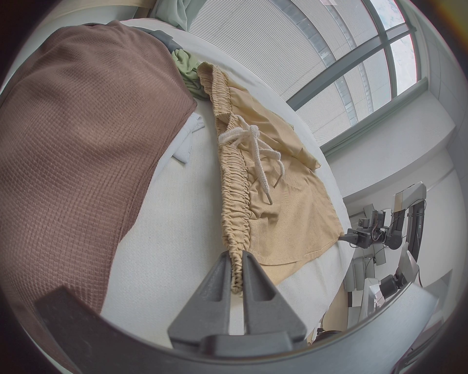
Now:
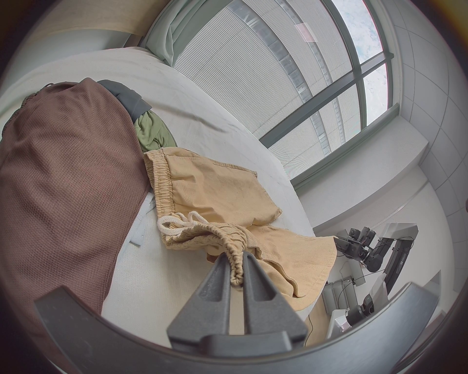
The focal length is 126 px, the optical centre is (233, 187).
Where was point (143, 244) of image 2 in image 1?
[189, 162]
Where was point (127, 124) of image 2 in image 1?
[164, 53]
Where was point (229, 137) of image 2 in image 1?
[257, 93]
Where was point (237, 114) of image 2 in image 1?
[259, 77]
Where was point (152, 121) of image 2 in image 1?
[189, 55]
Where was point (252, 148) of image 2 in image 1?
[280, 109]
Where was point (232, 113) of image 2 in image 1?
[253, 77]
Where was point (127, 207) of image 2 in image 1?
[172, 112]
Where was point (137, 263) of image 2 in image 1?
[180, 184]
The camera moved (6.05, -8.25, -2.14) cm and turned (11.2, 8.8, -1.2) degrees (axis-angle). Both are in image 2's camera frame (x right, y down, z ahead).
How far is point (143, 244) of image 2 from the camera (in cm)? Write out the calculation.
In image 1: (189, 162)
Lens distortion: too large to triangulate
Depth ≈ 14.3 cm
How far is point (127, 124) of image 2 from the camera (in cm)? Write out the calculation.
In image 1: (164, 53)
Lens distortion: too large to triangulate
Depth ≈ 16.6 cm
